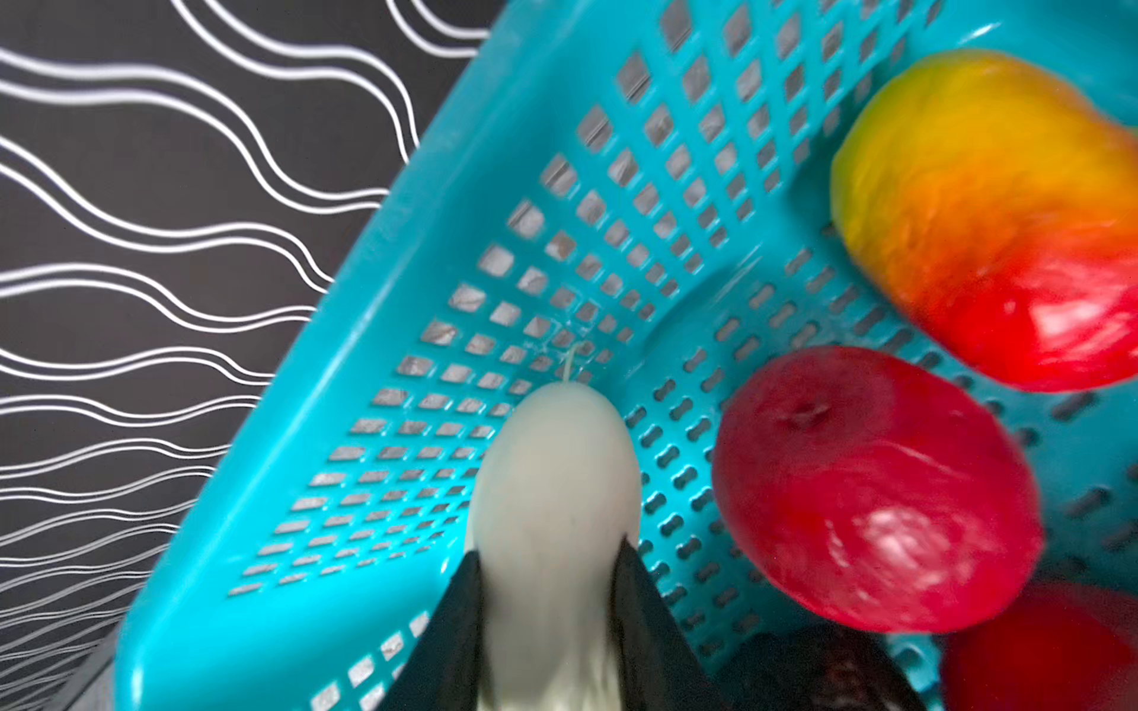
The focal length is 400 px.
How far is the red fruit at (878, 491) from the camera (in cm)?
8.2
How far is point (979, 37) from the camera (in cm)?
11.2
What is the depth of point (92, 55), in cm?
10.9
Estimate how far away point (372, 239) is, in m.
0.077
